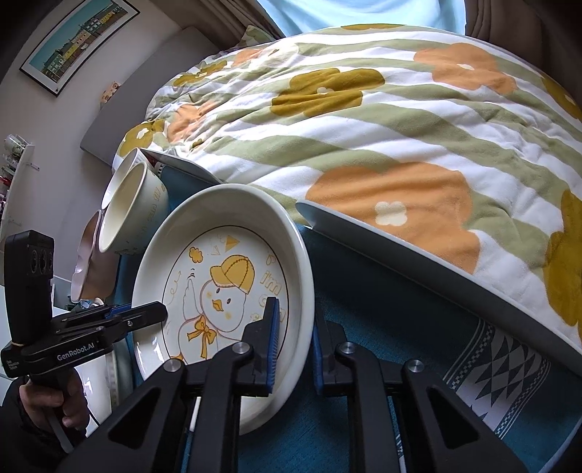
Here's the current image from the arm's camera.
Query: distance camera the spot at 319,81
Result: 18.4 inches
Query: what's the real distance the spot at 182,183 to the spot at 167,417
Result: 9.8 inches
Query: Find the distance between the spot at 182,183 and the camera.
Result: 9.3 inches
Query: Determine whether the spot at 167,417 or the spot at 453,112 is closer to the camera.
Result: the spot at 167,417
Query: Which of these two is further from the camera: the spot at 470,271, the spot at 222,72?
Result: the spot at 222,72
Query: depth from camera for the spot at 262,155
Result: 17.0 inches
